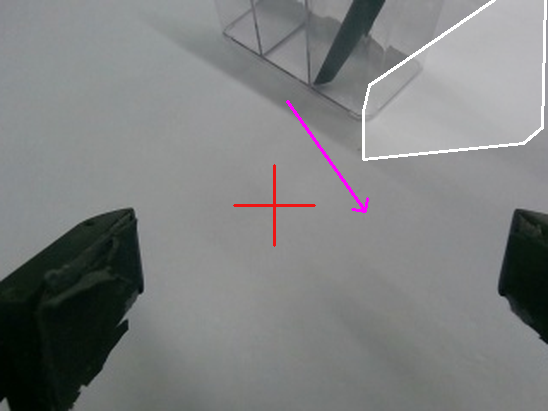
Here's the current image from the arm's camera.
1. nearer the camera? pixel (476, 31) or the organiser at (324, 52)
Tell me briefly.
The organiser at (324, 52) is closer to the camera.
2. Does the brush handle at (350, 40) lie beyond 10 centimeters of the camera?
Yes
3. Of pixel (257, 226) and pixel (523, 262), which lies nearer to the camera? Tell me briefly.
Pixel (523, 262) is closer.
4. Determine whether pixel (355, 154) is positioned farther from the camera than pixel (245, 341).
Yes
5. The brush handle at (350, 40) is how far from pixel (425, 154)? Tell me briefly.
That's roughly 7.1 centimeters.
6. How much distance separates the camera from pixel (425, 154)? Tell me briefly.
Around 19.5 centimeters.
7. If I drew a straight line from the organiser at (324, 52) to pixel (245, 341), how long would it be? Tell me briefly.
Approximately 14.6 centimeters.
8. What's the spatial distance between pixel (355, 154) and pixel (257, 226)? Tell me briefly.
Looks like 6.6 centimeters.
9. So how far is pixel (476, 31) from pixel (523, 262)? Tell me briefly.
It's about 21.2 centimeters.
